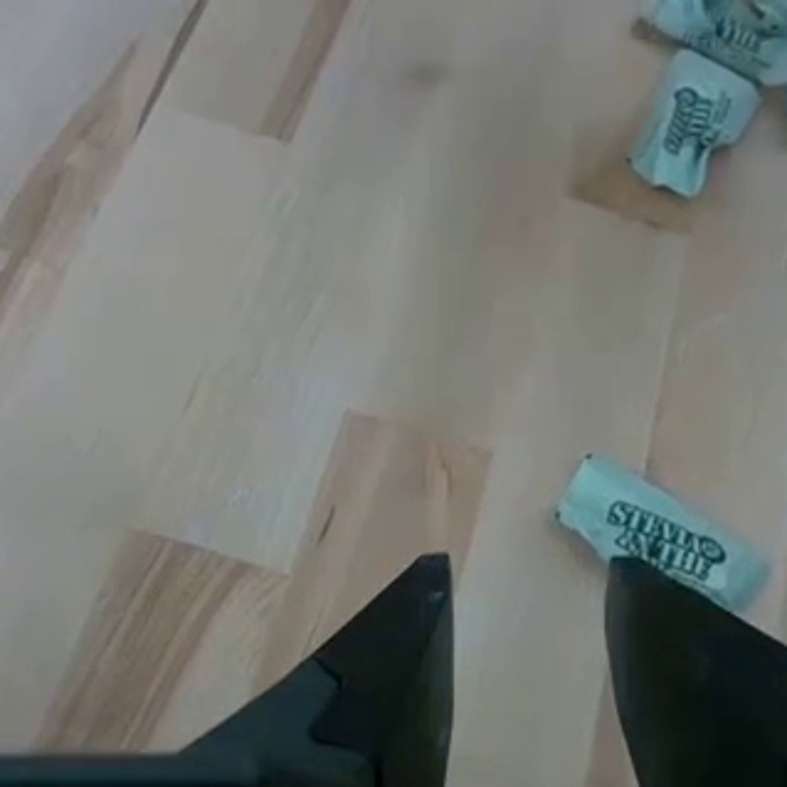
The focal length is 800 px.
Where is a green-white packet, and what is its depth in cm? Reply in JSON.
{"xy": [620, 509], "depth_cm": 22.0}
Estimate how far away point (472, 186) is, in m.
0.253
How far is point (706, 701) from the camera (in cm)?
7.2
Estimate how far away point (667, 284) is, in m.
0.251
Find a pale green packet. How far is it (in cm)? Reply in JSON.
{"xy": [709, 99], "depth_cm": 27.4}
